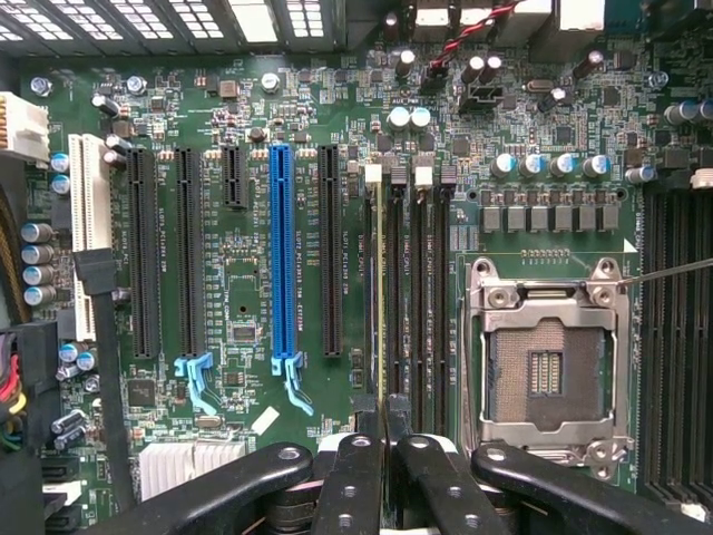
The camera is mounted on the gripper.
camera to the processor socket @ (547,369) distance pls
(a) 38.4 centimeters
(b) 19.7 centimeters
(b) 19.7 centimeters
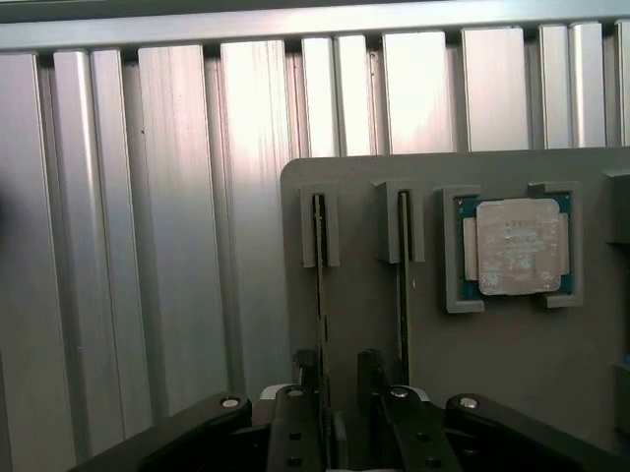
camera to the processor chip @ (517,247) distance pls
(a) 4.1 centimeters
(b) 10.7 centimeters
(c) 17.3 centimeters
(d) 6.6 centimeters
(c) 17.3 centimeters
